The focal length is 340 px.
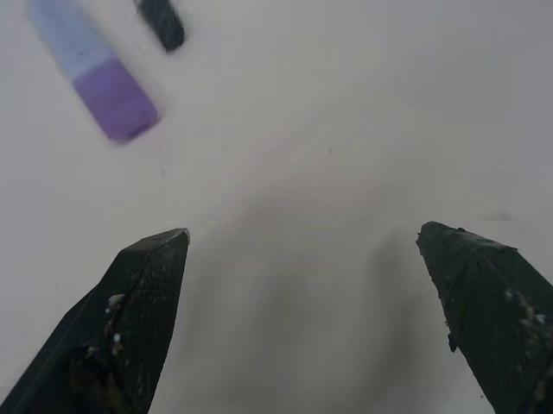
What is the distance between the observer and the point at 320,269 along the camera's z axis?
13.0cm

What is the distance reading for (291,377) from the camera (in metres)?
0.115

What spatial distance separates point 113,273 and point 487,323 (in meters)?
0.078

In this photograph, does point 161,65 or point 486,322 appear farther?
point 161,65

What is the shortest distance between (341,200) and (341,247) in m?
0.020

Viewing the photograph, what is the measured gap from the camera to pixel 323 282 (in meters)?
0.128

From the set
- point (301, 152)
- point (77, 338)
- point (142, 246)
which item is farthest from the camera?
point (301, 152)

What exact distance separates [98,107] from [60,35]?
5.5 centimetres

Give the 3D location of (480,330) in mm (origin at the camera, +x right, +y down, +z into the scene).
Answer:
(44, 26, 73)

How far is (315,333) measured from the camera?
4.76 inches

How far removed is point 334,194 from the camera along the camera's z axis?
0.141 metres

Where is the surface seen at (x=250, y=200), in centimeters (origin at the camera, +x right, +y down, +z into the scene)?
(-1.0, -0.4, 14.4)

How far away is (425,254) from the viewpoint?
0.098 meters

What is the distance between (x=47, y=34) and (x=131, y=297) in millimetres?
185

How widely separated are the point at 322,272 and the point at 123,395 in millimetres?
82

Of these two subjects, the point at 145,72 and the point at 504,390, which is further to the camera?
the point at 145,72

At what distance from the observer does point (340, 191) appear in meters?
0.141

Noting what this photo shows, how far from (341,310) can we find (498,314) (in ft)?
0.200

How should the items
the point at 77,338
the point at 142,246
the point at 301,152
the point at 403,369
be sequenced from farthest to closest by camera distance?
the point at 301,152, the point at 403,369, the point at 142,246, the point at 77,338

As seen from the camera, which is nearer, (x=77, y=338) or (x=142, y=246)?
(x=77, y=338)

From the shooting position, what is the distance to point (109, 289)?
0.065 meters

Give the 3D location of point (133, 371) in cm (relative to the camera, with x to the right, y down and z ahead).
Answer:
(-2.7, 3.0, 6.4)

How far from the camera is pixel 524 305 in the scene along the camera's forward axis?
61 mm
